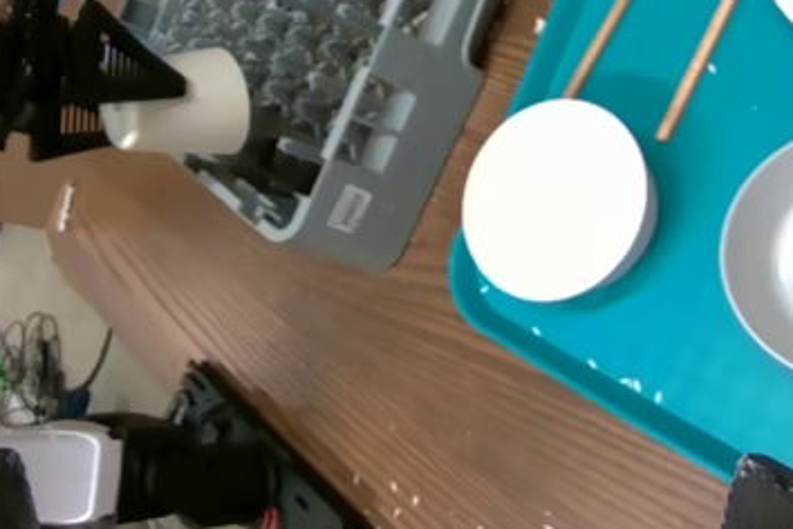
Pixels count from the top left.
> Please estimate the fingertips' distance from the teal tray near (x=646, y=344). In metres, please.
0.363 meters.
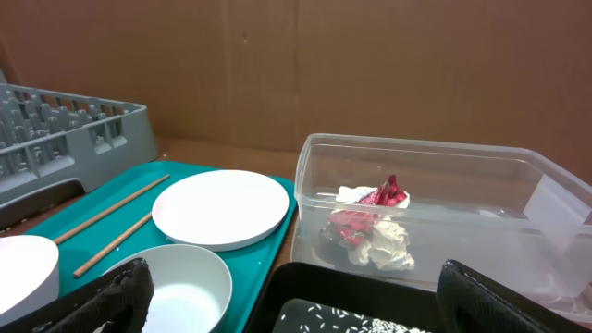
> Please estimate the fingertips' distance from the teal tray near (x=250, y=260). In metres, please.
0.271 meters.
